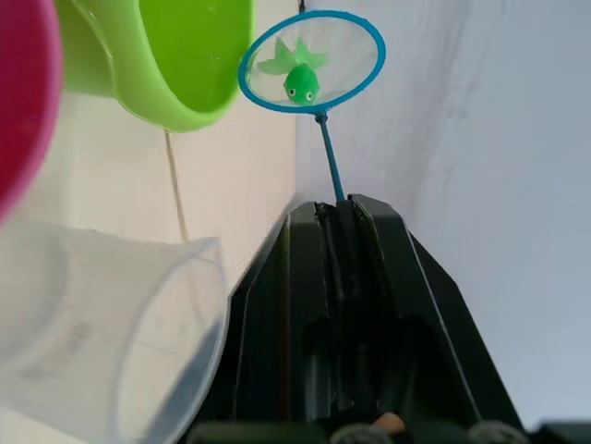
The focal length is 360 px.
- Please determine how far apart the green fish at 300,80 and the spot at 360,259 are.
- Roughly 13.1 centimetres.
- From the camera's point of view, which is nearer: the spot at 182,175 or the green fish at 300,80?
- The green fish at 300,80.
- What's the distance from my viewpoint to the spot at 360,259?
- Roughly 6.7 centimetres.
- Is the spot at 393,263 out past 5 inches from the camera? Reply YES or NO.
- NO.
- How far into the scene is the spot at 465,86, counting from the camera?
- Roughly 57.1 centimetres.
